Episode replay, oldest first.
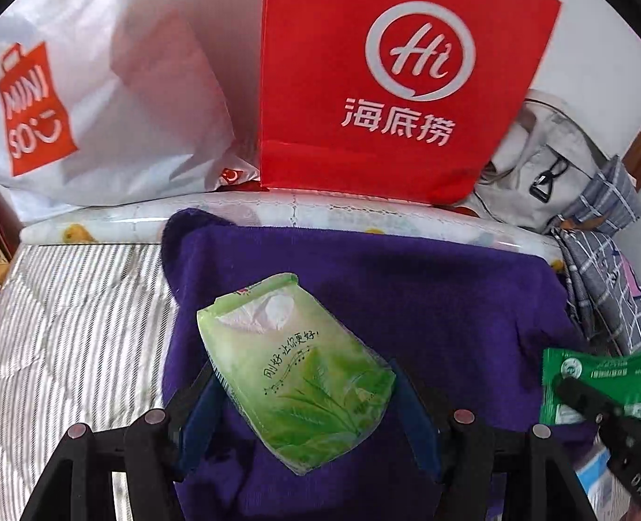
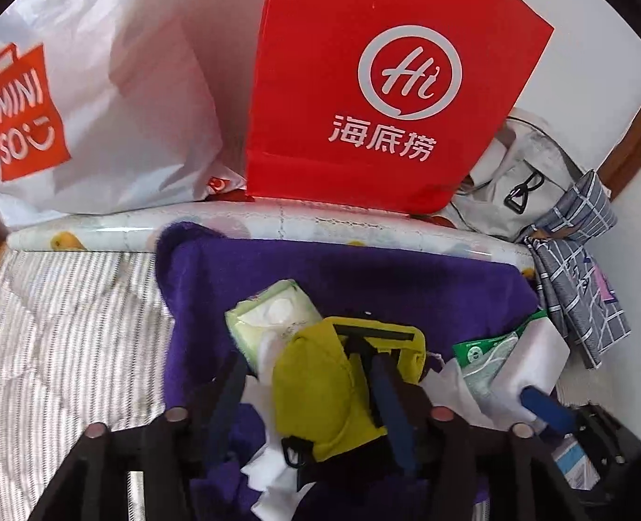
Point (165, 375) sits 0.139 m from the camera.
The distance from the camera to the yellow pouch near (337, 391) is 0.113 m.
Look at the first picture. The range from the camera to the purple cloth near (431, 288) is 0.223 m.
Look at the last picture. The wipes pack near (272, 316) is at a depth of 0.181 m.
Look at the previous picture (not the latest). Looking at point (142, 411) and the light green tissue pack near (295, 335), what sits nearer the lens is the light green tissue pack near (295, 335).
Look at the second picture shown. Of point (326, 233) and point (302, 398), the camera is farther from point (326, 233).
